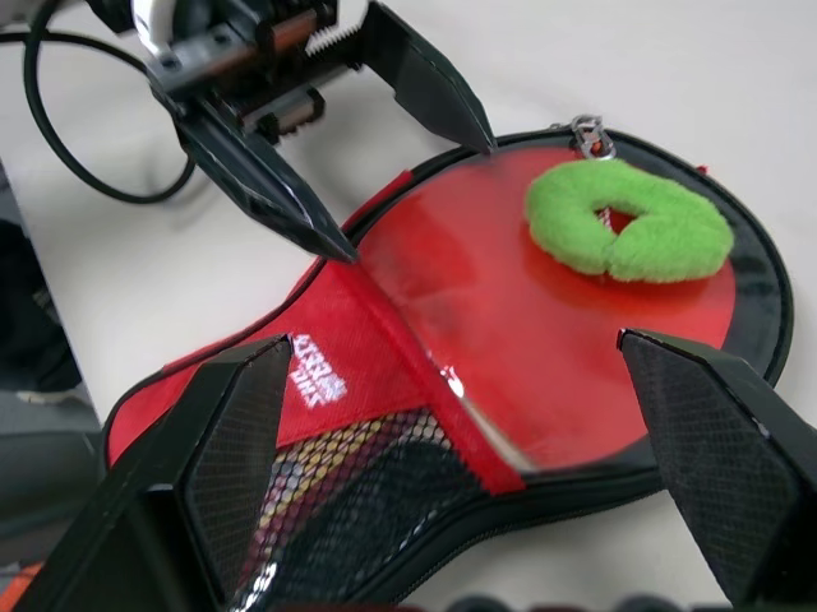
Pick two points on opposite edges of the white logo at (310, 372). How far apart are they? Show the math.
Physical span: about 1.5 cm
Edge pixels: (295, 384), (326, 361)
Apparent span = sqrt((326 - 295)^2 + (384 - 361)^2) = 39 px
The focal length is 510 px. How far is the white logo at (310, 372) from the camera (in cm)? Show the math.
Distance = focal length * physical span / apparent span = 510 * 1.5 / 39 = 19.6 cm
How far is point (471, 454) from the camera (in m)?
0.172
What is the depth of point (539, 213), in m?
0.203
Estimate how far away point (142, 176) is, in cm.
26.9
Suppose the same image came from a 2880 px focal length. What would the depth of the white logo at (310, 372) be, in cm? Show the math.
Distance = focal length * physical span / apparent span = 2880 * 1.5 / 39 = 110.8 cm
